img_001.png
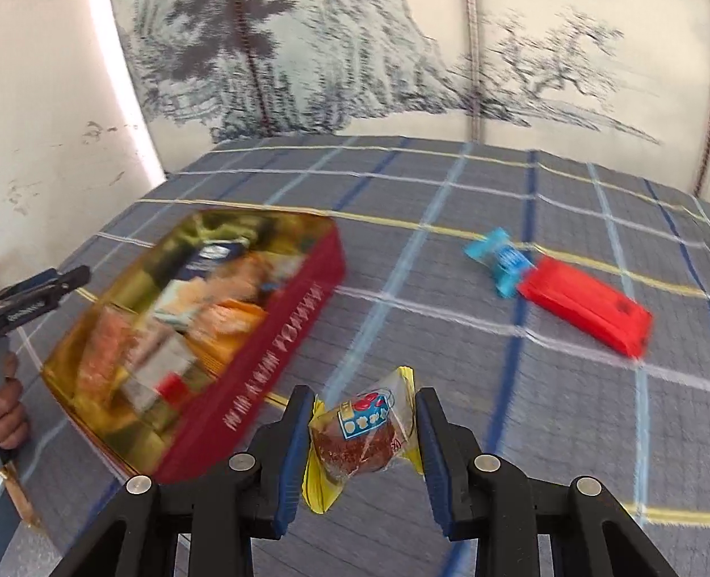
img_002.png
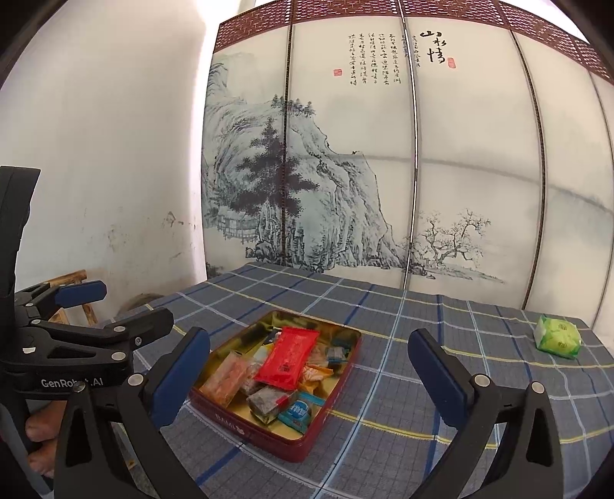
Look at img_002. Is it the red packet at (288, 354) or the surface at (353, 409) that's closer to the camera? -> The surface at (353, 409).
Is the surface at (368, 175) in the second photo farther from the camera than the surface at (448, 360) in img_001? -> Yes.
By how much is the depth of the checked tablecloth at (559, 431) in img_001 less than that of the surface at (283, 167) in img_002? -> 71.6 cm.
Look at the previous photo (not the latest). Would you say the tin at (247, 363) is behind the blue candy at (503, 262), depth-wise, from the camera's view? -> No.
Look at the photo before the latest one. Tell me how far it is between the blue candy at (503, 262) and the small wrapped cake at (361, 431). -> Approximately 20.4 cm.
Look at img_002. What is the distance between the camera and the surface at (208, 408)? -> Approximately 22.6 cm.
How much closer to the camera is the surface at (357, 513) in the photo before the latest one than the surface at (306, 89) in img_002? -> 60.2 cm.
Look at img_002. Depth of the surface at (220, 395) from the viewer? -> Approximately 25.3 cm.
